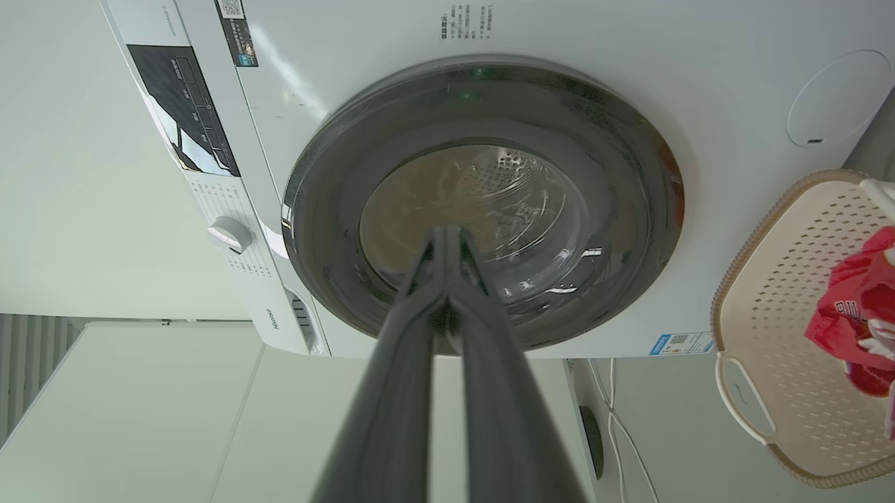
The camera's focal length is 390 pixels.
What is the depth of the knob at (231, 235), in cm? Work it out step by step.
True size ≈ 5.3 cm
Endpoints: (214, 222), (246, 247)
Size in pixels = √((246 - 214)² + (247 - 222)²) = 41 px
Distance = focal length · true size / size in pixels = 390 · 5.3 / 41 = 50.4 cm
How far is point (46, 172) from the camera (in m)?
1.085
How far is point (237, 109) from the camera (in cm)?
41.9
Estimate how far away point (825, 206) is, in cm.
40.6
